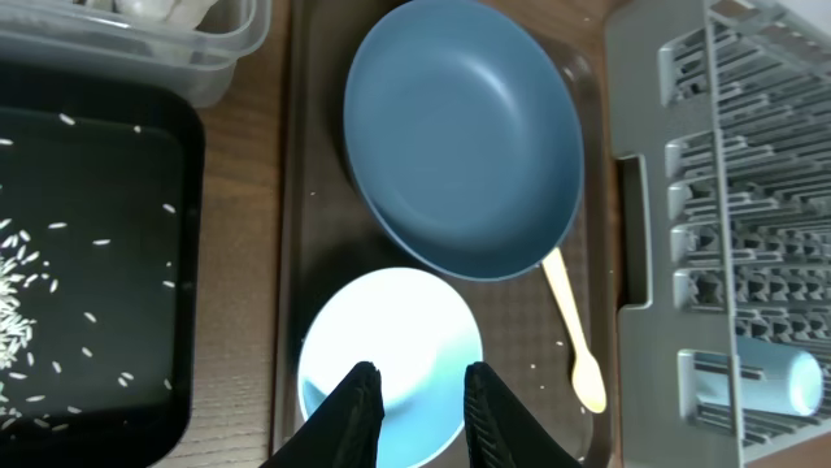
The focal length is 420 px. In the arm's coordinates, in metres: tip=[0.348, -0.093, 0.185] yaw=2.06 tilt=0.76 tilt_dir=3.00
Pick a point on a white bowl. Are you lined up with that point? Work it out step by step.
White bowl: pixel (396, 323)
Spot straight below the gripper: (263, 324)
Gap right in the picture ≈ 0.085 m
Gap up in the picture ≈ -0.001 m
Picture right, in the arm's axes = (cos(yaw), sin(yaw)) = (cos(2.06), sin(2.06)) = (-0.470, 0.883)
Picture up, in the arm's axes = (-sin(yaw), cos(yaw)) = (-0.883, -0.470)
Move = gap right × picture right + gap up × picture up = 0.085 × (-0.470, 0.883) + (-0.001) × (-0.883, -0.470) = (-0.039, 0.076) m
Goal = tip + move = (0.348, -0.093) + (-0.039, 0.076) = (0.309, -0.017) m
Length of the move = √((-0.039)² + 0.076²) = 0.085 m
Lined up (within 0.02 m)? 0.085 ≥ 0.02, so no
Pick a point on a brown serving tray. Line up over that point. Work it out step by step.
Brown serving tray: pixel (335, 247)
Spot straight below the gripper: (263, 324)
Gap right in the picture ≈ 0.044 m
Gap up in the picture ≈ 0.050 m
Picture right, in the arm's axes = (cos(yaw), sin(yaw)) = (cos(2.06), sin(2.06)) = (-0.470, 0.883)
Picture up, in the arm's axes = (-sin(yaw), cos(yaw)) = (-0.883, -0.470)
Move = gap right × picture right + gap up × picture up = 0.044 × (-0.470, 0.883) + 0.050 × (-0.883, -0.470) = (-0.065, 0.015) m
Goal = tip + move = (0.348, -0.093) + (-0.065, 0.015) = (0.283, -0.078) m
Length of the move = √((-0.065)² + 0.015²) = 0.067 m
Lined up before the move (within 0.02 m)? 0.067 ≥ 0.02, so no
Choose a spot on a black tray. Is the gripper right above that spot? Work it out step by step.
Black tray: pixel (94, 173)
Spot straight below the gripper: (263, 324)
Gap right in the picture ≈ -0.093 m
Gap up in the picture ≈ 0.082 m
Picture right, in the arm's axes = (cos(yaw), sin(yaw)) = (cos(2.06), sin(2.06)) = (-0.470, 0.883)
Picture up, in the arm's axes = (-sin(yaw), cos(yaw)) = (-0.883, -0.470)
Move = gap right × picture right + gap up × picture up = -0.093 × (-0.470, 0.883) + 0.082 × (-0.883, -0.470) = (-0.029, -0.121) m
Goal = tip + move = (0.348, -0.093) + (-0.029, -0.121) = (0.319, -0.214) m
Length of the move = √((-0.029)² + (-0.121)²) = 0.124 m
Lined up (within 0.02 m)? 0.124 ≥ 0.02, so no
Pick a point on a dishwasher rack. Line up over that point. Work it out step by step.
Dishwasher rack: pixel (708, 150)
Spot straight below the gripper: (263, 324)
Gap right in the picture ≈ 0.340 m
Gap up in the picture ≈ 0.143 m
Picture right, in the arm's axes = (cos(yaw), sin(yaw)) = (cos(2.06), sin(2.06)) = (-0.470, 0.883)
Picture up, in the arm's axes = (-sin(yaw), cos(yaw)) = (-0.883, -0.470)
Move = gap right × picture right + gap up × picture up = 0.340 × (-0.470, 0.883) + 0.143 × (-0.883, -0.470) = (-0.286, 0.233) m
Goal = tip + move = (0.348, -0.093) + (-0.286, 0.233) = (0.062, 0.140) m
Length of the move = √((-0.286)² + 0.233²) = 0.369 m
Lined up before the move (within 0.02 m)? 0.369 ≥ 0.02, so no
